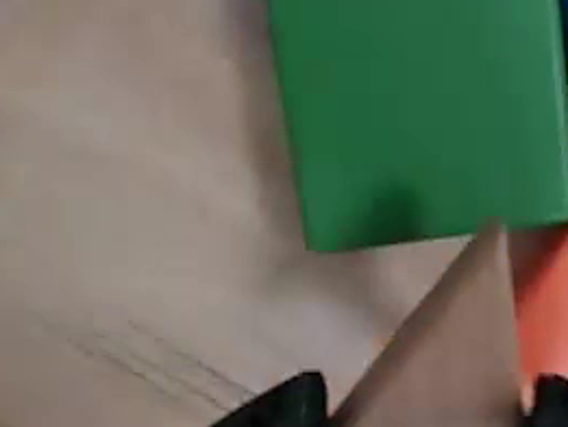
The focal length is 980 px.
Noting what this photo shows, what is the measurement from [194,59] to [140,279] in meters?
0.030

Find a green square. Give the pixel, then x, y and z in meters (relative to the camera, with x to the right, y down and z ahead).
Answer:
[427,92], at (0.017, -0.014, 0.116)

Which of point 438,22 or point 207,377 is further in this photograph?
point 207,377

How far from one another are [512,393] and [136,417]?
58mm

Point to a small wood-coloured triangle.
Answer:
(440, 386)

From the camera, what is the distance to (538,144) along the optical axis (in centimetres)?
11.6

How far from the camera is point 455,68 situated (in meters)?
0.115

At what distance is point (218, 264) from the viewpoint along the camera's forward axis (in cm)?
13.3

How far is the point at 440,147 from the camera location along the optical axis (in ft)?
0.385

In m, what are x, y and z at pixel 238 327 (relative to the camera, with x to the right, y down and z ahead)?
(-0.006, 0.016, 0.135)

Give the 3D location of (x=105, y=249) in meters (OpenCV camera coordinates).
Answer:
(-0.024, 0.005, 0.135)

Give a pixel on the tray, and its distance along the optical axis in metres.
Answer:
(68, 225), 0.135 metres

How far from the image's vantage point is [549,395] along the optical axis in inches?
4.18

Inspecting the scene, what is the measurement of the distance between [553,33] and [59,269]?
7.1cm

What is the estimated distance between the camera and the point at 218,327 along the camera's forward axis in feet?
0.443

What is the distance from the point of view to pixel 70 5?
12.8 cm

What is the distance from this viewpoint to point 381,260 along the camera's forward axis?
130 millimetres
